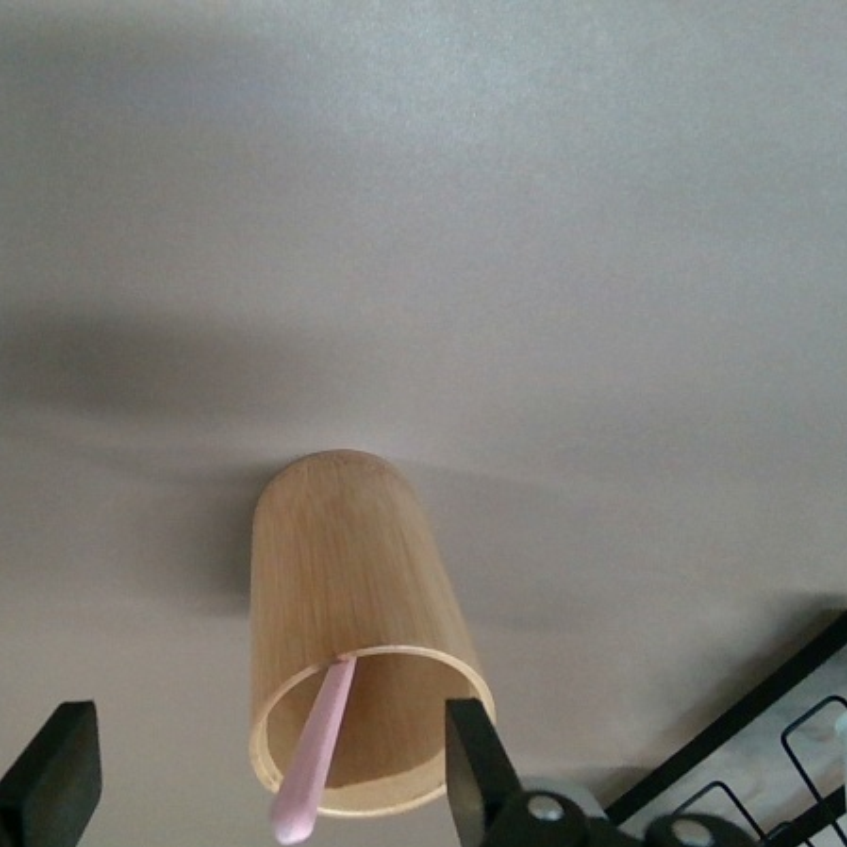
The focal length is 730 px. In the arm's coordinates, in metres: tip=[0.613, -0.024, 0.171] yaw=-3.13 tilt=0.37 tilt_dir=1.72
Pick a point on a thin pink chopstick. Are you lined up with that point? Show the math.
Thin pink chopstick: pixel (312, 755)
Spot straight below the gripper: (270, 411)
Offset right in the picture ~ 0.008 m
Offset up in the picture ~ 0.001 m
Picture right, in the arm's axes = (cos(yaw), sin(yaw)) = (cos(-3.13), sin(-3.13)) = (-1.000, -0.012)
Picture up, in the arm's axes = (-sin(yaw), cos(yaw)) = (0.012, -1.000)
Move = offset right * picture right + offset up * picture up = 0.008 * (-1.000, -0.012) + 0.001 * (0.012, -1.000) = (-0.008, -0.001) m
New position = tip + move = (0.613, -0.024) + (-0.008, -0.001) = (0.605, -0.025) m
Distance to move = sqrt((-0.008)**2 + (-0.001)**2) = 0.008 m
Lined up (within 0.02 m)? 0.008 < 0.02, so yes
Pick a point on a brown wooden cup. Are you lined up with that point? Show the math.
Brown wooden cup: pixel (348, 585)
Spot straight below the gripper: (270, 411)
Offset right in the picture ~ 0.025 m
Offset up in the picture ~ -0.023 m
Picture right, in the arm's axes = (cos(yaw), sin(yaw)) = (cos(-3.13), sin(-3.13)) = (-1.000, -0.012)
Picture up, in the arm's axes = (-sin(yaw), cos(yaw)) = (0.012, -1.000)
Move = offset right * picture right + offset up * picture up = 0.025 * (-1.000, -0.012) + (-0.023) * (0.012, -1.000) = (-0.025, 0.023) m
New position = tip + move = (0.613, -0.024) + (-0.025, 0.023) = (0.588, -0.001) m
Distance to move = sqrt((-0.025)**2 + 0.023**2) = 0.034 m
Lined up (within 0.02 m)? 0.034 >= 0.02, so no
